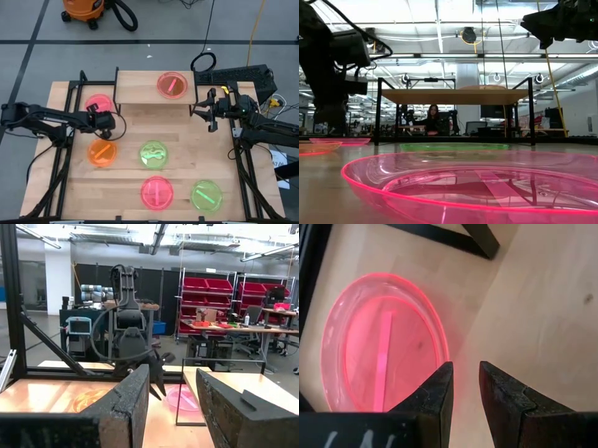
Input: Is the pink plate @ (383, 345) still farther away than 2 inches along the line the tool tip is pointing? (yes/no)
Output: yes
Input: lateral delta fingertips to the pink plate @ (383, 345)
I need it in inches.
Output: 3 inches to the left.
